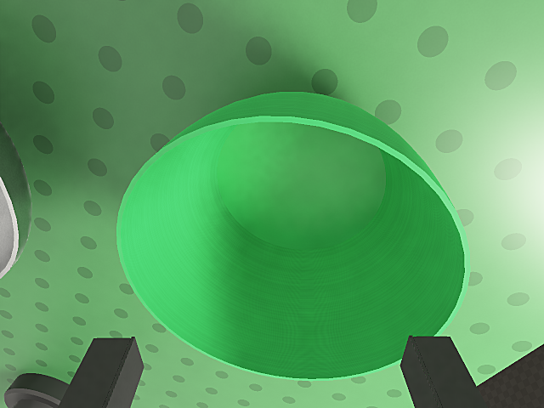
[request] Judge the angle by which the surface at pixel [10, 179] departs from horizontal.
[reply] 82°.
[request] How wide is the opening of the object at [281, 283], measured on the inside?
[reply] 12.9 centimetres.
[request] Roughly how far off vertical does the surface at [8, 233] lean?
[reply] 48°.
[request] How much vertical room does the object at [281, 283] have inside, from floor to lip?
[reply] 7.6 centimetres.
